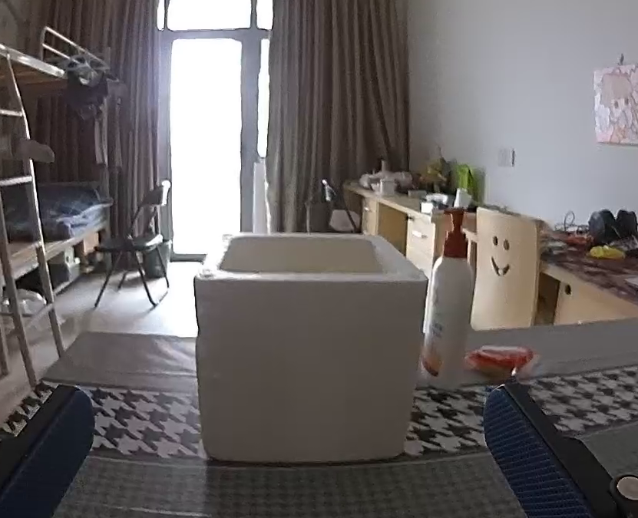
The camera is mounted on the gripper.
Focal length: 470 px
How far is it from the white foam box seen at column 308, row 345 over to the spot at pixel column 41, row 36? (in m) Roughly is fine. Just the number.
Answer: 2.6
The spot at pixel column 143, row 86 — depth? (in m) Roughly is fine. Just the number.
Answer: 3.5
What is the depth value of the white foam box seen at column 308, row 345? (in m) Roughly is fine. Just the number.
Answer: 0.3
ok so the spot at pixel column 239, row 216 and the spot at pixel column 553, row 479, which one is further away from the camera in this shot
Answer: spot at pixel column 239, row 216
Which of the spot at pixel column 335, row 186 and the spot at pixel column 455, row 346 is the camera farther from?
Answer: spot at pixel column 335, row 186
The spot at pixel column 93, row 89 further away than the spot at pixel column 41, row 36?
Answer: yes
